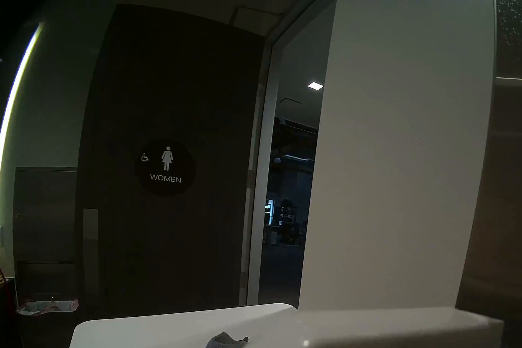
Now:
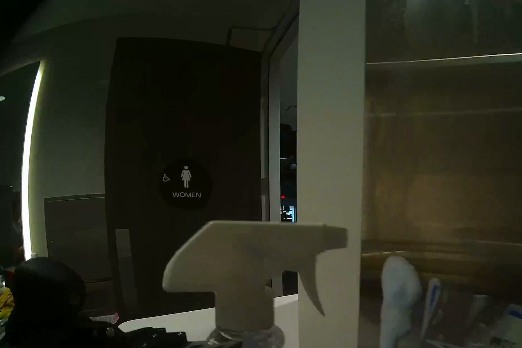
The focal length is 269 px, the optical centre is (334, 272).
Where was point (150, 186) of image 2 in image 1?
[127, 165]
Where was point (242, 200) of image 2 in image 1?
[225, 191]
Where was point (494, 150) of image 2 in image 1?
out of view
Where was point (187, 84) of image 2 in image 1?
[181, 60]
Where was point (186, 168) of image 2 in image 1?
[168, 149]
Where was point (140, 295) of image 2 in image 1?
[103, 283]
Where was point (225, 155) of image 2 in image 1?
[213, 141]
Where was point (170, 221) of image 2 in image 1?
[144, 206]
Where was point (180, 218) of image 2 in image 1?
[155, 203]
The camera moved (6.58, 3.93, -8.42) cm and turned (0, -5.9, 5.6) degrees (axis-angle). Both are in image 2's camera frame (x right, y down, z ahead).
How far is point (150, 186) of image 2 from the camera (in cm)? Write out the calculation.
Match in image 1: (127, 165)
Lens distortion: too large to triangulate
Depth by eye ~ 139.8 cm
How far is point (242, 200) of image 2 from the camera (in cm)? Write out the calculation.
Match in image 1: (225, 191)
Lens distortion: small
Corrected for the turn = (225, 191) rotated by (0, 5.9, -5.6) degrees = (249, 203)
Disparity in x = 249 - 242 = 7 px, too small to triangulate
Depth by eye ~ 169.7 cm
